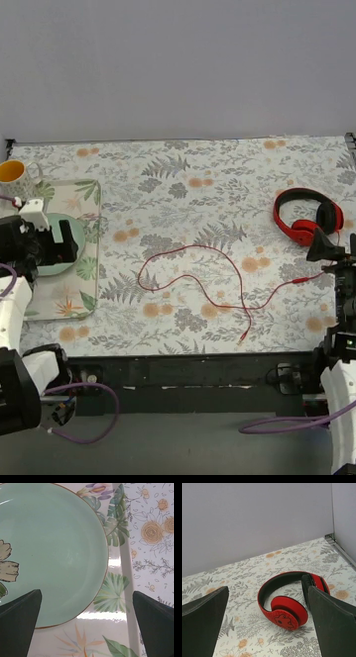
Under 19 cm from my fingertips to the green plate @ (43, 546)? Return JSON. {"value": true}
